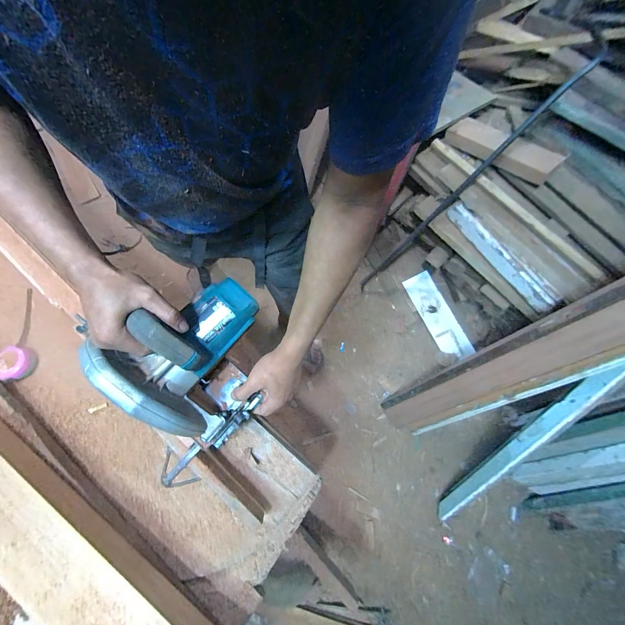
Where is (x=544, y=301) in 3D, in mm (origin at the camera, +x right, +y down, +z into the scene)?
(740, -36, 887)

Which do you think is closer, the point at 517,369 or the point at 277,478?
the point at 277,478

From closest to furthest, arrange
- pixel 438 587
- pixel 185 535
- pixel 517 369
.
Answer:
pixel 185 535 → pixel 517 369 → pixel 438 587

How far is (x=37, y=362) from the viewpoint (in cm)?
56.7

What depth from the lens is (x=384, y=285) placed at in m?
1.325

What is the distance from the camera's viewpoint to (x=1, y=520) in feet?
1.329

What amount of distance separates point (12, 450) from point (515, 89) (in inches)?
71.46

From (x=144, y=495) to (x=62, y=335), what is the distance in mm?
386

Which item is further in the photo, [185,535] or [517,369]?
[517,369]

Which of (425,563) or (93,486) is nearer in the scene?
(93,486)

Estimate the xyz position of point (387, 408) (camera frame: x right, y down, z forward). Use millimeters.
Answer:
(301, 385, 1101)

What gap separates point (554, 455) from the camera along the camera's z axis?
873 millimetres

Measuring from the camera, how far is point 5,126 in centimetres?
28.2

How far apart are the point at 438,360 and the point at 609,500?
59.7 centimetres

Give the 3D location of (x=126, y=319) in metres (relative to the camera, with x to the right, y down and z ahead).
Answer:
(-0.217, 0.008, 0.317)

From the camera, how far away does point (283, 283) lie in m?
0.668

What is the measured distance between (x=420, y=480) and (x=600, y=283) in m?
0.882

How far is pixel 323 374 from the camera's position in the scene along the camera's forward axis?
119.0 cm

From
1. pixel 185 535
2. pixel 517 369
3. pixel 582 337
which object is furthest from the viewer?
pixel 517 369

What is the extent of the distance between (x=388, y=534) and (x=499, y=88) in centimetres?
176.8

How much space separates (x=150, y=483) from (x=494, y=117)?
1.596m

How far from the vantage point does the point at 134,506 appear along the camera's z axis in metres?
0.496

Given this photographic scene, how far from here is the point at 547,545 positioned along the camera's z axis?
3.172 feet
